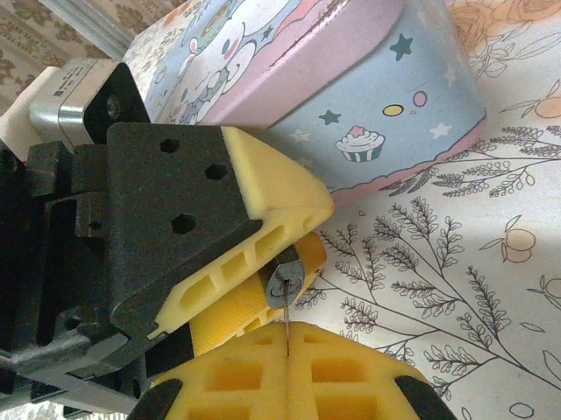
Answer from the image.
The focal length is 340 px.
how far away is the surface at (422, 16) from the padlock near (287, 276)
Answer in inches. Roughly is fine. 3 inches
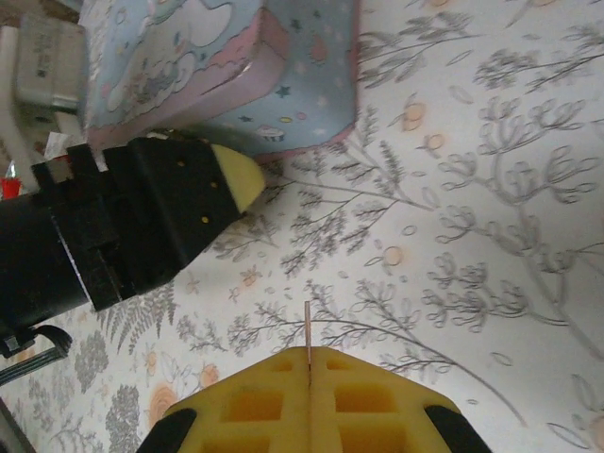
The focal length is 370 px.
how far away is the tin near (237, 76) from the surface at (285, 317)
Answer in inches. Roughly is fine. 5 inches
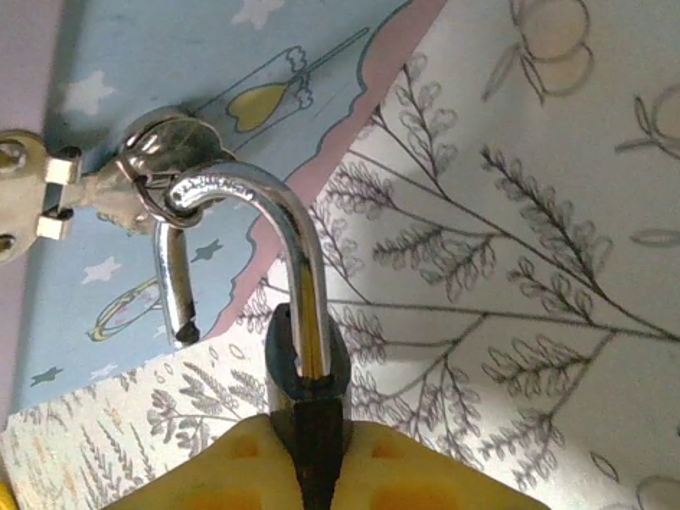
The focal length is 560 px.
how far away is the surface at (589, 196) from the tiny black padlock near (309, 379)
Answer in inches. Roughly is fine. 2 inches
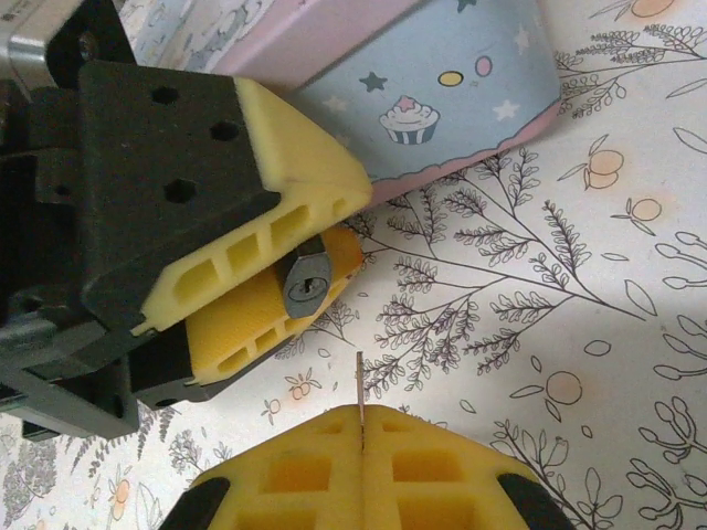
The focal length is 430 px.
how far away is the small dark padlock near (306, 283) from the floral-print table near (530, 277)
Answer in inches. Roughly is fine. 3 inches
